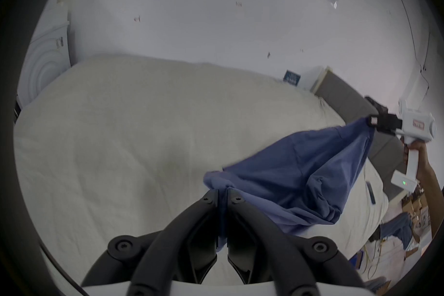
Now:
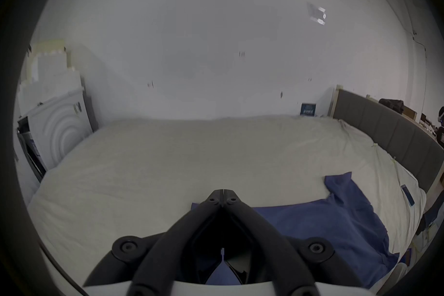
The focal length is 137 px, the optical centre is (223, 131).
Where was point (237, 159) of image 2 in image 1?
[207, 97]
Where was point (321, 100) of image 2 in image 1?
[307, 74]
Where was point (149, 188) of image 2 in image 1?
[114, 112]
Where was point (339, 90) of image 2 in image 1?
[328, 72]
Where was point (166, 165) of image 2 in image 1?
[136, 93]
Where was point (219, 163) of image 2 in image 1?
[189, 98]
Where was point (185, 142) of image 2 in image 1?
[160, 76]
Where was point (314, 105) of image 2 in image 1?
[298, 76]
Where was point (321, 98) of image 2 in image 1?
[307, 73]
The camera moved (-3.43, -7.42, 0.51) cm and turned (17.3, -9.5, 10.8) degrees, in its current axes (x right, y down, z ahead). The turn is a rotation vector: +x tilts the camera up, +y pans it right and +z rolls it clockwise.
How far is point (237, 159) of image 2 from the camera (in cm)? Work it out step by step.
In image 1: (207, 97)
Lens distortion: small
Without the rotation = (207, 97) rotated by (-17.3, 9.5, -10.8) degrees = (228, 140)
Shift in y = 140 - 159 = -19 px
Pixels from centre = 140 - 131 = 9 px
Depth = (focal length × move down - pixels from centre × move ahead) / shift = (137 × (-7.42) - 9 × 0.51) / (-19) = (-1016.54 - 4.59) / (-19) = -1021.13 / (-19) = 53.7 cm
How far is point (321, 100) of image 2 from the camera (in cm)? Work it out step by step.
In image 1: (307, 74)
Lens distortion: too large to triangulate
Estimated depth ≈ 104.5 cm
